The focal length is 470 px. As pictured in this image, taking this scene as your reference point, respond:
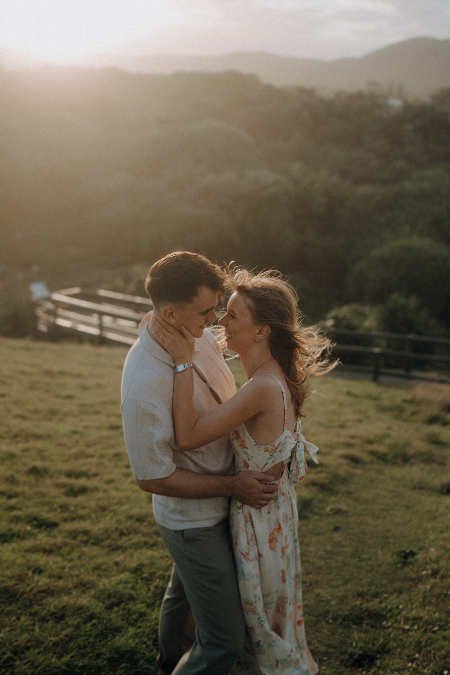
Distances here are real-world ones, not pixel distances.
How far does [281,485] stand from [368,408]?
5554mm

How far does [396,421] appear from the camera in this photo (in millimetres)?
6746

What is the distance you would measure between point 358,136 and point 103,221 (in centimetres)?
3533

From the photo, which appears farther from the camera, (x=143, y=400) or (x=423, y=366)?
(x=423, y=366)

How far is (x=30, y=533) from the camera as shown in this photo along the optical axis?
345 centimetres

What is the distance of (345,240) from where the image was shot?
1395 inches

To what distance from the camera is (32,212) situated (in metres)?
40.4

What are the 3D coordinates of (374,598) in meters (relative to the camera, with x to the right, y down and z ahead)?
(0.99, 1.73, 3.10)

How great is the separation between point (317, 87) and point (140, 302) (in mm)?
65117

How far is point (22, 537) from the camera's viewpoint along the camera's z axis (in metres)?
3.40

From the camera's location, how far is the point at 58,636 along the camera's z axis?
2.57 m

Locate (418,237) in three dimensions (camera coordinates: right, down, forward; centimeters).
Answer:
(1262, -653, 3045)

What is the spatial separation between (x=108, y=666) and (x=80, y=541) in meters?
1.11

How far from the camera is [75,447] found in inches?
197

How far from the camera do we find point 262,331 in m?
2.07

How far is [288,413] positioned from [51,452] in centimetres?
354

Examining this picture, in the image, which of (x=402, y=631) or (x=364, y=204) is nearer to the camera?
(x=402, y=631)

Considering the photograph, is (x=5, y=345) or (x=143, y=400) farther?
(x=5, y=345)

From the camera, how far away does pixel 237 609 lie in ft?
6.26

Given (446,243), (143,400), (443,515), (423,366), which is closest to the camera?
(143,400)

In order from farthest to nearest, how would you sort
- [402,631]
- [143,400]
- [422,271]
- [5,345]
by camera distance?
[422,271], [5,345], [402,631], [143,400]

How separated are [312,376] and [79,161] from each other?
133ft

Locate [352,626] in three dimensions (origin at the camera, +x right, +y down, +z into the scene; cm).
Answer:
(78, 177, 287)
